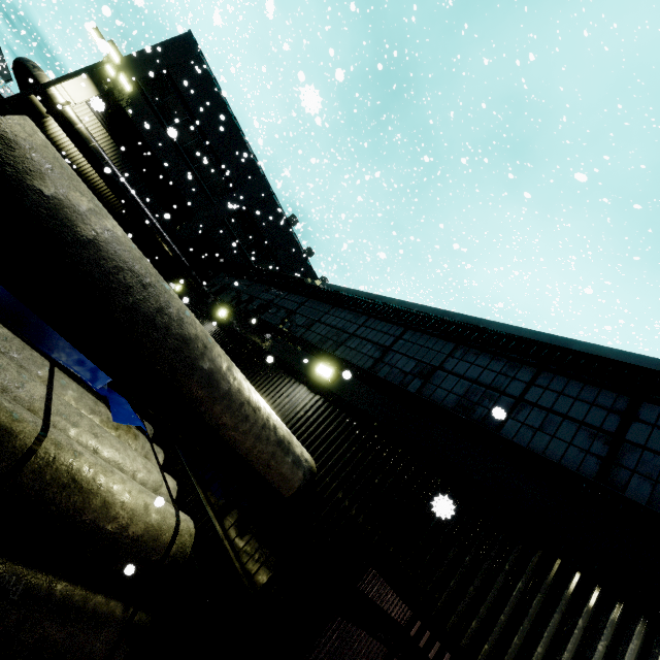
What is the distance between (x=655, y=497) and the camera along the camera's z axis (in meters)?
3.57

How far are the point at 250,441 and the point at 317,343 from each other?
4280 mm

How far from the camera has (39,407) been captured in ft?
14.4

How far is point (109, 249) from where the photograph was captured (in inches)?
114

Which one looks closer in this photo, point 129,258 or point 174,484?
point 129,258

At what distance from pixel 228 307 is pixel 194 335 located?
28.5 ft

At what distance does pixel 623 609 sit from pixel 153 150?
78.6 feet

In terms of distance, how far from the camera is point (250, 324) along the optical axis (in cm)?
1027

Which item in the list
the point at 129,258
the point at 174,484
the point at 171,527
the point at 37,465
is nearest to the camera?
the point at 129,258

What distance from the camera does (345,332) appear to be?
8133 millimetres

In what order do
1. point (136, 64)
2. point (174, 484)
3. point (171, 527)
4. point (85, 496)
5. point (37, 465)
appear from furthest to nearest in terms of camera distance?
1. point (136, 64)
2. point (174, 484)
3. point (171, 527)
4. point (85, 496)
5. point (37, 465)

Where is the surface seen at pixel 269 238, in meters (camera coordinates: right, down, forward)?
(-4.45, -6.74, 24.36)

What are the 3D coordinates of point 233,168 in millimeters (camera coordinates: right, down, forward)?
(-6323, -10584, 21641)

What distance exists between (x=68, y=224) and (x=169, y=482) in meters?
4.96

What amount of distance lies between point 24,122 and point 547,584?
6.18 metres

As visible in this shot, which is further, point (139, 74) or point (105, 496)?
point (139, 74)

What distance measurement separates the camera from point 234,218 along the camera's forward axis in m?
22.6

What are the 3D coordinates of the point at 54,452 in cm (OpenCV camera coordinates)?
(-313, 139, 374)

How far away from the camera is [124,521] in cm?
423

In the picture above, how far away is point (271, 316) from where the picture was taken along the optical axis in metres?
10.4

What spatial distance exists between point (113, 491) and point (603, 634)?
538 centimetres

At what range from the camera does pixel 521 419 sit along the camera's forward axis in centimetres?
479
